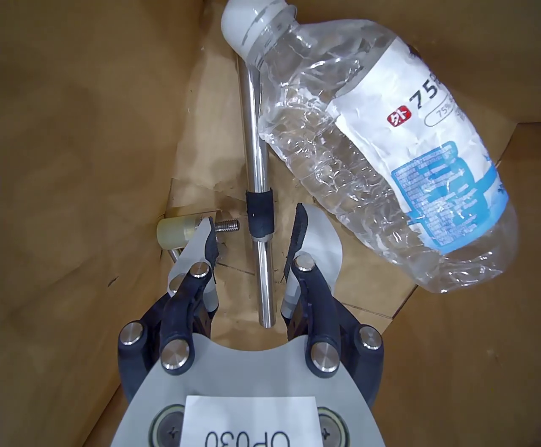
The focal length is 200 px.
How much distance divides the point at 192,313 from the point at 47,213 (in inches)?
2.28

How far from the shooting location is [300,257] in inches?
3.41

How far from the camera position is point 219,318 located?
0.646ft

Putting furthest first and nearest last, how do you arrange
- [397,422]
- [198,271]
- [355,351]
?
[397,422] > [198,271] > [355,351]

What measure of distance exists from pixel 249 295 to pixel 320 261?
0.372 feet

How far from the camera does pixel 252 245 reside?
159mm

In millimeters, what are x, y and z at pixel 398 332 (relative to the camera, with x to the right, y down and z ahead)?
(128, 99, 176)

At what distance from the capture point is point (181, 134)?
5.54 inches

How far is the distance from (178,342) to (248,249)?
0.110 meters

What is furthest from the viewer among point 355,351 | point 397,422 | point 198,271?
point 397,422

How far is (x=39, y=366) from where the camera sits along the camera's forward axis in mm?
80

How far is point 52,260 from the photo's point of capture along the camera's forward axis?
7.3cm

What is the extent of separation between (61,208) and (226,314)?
16.0cm

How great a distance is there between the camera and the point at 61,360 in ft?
0.307

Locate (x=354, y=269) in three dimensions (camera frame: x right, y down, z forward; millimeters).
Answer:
(81, 40, 166)

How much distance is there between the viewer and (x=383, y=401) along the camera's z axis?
0.546ft

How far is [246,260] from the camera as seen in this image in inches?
6.82

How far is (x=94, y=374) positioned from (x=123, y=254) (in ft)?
0.271

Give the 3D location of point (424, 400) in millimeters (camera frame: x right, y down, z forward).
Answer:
(124, 129, 136)

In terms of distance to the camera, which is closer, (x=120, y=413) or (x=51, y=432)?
(x=51, y=432)

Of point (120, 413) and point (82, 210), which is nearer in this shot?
point (82, 210)

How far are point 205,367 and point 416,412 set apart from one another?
183 mm
